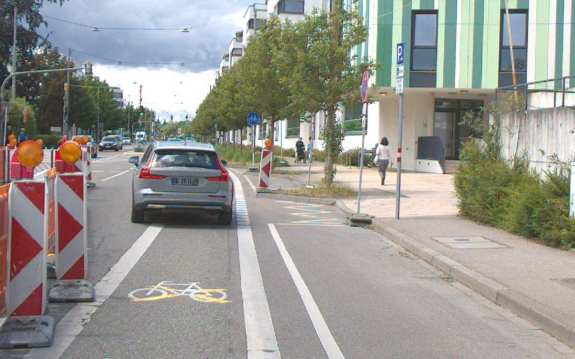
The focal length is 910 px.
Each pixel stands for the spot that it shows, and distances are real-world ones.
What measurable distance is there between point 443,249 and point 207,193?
4.66 metres

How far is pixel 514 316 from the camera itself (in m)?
8.48

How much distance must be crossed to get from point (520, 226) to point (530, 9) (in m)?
24.9

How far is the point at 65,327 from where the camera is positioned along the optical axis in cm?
754

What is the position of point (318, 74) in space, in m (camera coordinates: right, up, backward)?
(0.90, 2.89, -25.96)

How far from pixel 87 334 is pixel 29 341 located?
682 millimetres

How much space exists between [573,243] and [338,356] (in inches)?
276

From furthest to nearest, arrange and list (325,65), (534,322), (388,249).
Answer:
(325,65)
(388,249)
(534,322)

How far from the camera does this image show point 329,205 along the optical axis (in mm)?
23440

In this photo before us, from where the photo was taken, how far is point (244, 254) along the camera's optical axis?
42.8 feet

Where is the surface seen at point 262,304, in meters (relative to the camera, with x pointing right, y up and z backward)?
(-0.25, -1.17, -8.99)

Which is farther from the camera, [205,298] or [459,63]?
[459,63]

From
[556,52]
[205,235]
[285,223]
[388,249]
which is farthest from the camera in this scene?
[556,52]

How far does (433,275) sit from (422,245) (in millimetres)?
2287

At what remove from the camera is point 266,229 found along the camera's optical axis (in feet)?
55.1

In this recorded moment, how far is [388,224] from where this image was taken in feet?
55.1

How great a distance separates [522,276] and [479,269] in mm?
719

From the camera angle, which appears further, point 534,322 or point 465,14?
point 465,14

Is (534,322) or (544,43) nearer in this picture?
(534,322)

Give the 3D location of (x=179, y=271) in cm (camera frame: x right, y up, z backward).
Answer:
(-132, -107, -1114)

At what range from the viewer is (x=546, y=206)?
13493mm

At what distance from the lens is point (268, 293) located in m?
9.62

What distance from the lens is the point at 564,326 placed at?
7558mm
